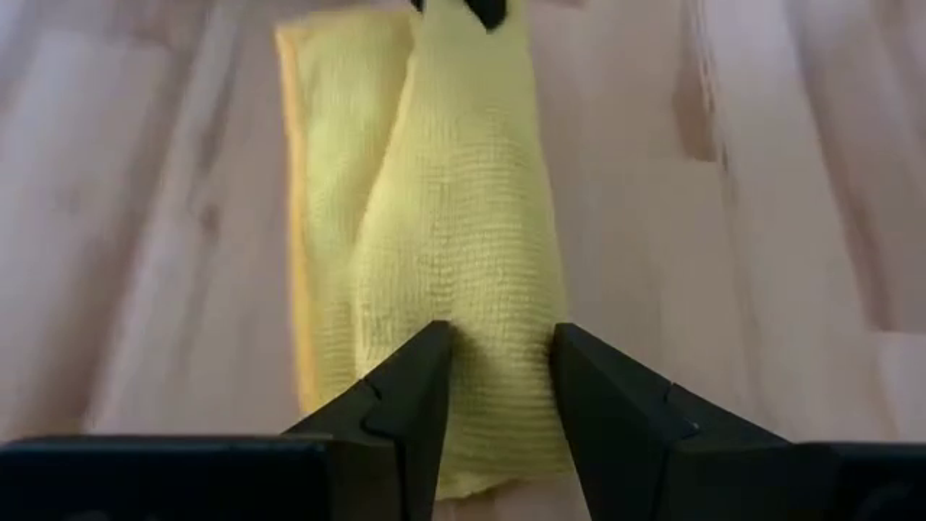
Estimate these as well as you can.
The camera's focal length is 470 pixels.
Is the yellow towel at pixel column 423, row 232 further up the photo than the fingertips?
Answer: yes
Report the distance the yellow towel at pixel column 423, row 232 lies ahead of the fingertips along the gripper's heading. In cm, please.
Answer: 1
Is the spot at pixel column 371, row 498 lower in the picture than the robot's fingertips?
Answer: yes
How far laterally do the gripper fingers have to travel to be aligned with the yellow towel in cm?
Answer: left by 2
